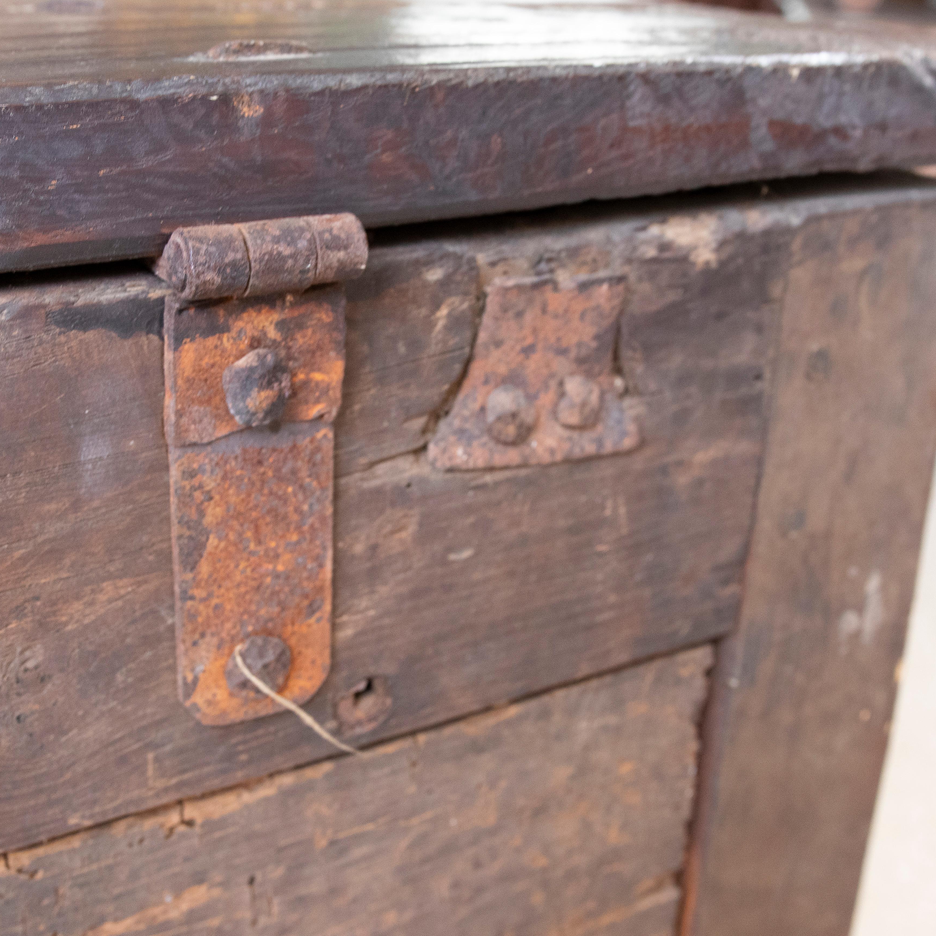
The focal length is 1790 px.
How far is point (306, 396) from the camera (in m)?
0.35
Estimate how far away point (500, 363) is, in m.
0.38
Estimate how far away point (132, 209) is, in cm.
32.7
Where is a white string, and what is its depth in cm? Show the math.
Position in the image: (293, 708)
Endpoints: (236, 661), (361, 754)
Apparent size = √((361 - 236)² + (754 - 661)²) = 156 px
Real size ≈ 3.3 cm
Distance = focal length × real size / apparent size = 1790 × 3.3 / 156 = 37.9 cm
